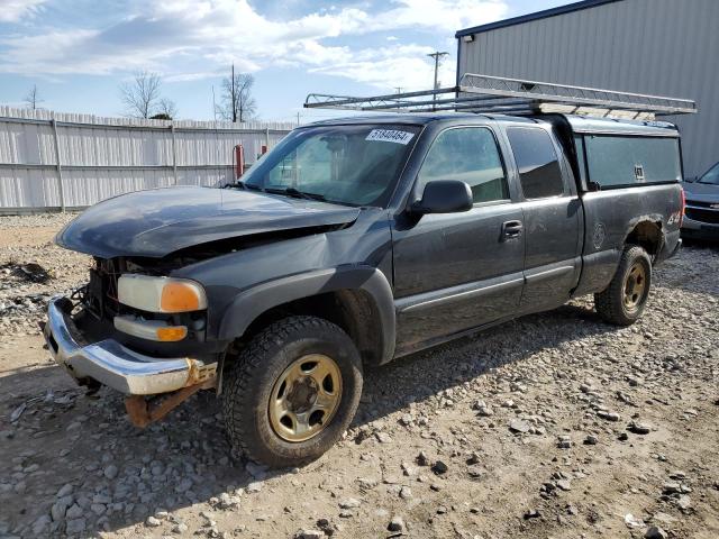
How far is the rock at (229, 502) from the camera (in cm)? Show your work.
Edges: (216, 501), (240, 501)
Real span ≈ 11.4 cm
Span in pixels = 240 − 216 = 24 px
Focal length ≈ 560 px
Distance = focal length × real span ÷ span in pixels = 560 × 11.4 ÷ 24 = 266.0 cm
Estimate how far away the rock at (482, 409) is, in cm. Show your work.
Edges: (473, 408), (491, 408)
Real span ≈ 12.2 cm
Span in pixels = 491 − 473 = 18 px
Distance = focal length × real span ÷ span in pixels = 560 × 12.2 ÷ 18 = 379.6 cm
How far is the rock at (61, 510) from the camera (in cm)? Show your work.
Edges: (69, 496), (54, 521)
Real span ≈ 13.8 cm
Span in pixels = √((69 − 54)² + (521 − 496)²) = 29 px
Distance = focal length × real span ÷ span in pixels = 560 × 13.8 ÷ 29 = 266.5 cm
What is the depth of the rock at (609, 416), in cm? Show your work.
Edges: (595, 413), (620, 417)
Real span ≈ 16.5 cm
Span in pixels = √((620 − 595)² + (417 − 413)²) = 25 px
Distance = focal length × real span ÷ span in pixels = 560 × 16.5 ÷ 25 = 369.6 cm
